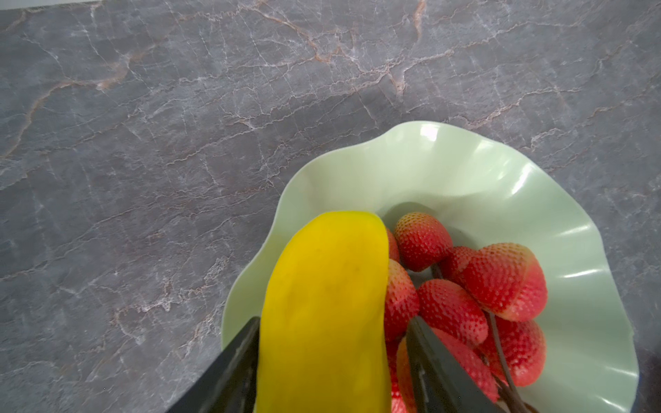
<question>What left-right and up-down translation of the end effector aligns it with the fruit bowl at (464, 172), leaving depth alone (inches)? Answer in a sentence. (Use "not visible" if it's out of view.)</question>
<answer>Shift 3.5 inches to the right and 1.4 inches up.</answer>
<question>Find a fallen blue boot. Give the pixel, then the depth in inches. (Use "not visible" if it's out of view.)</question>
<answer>not visible</answer>
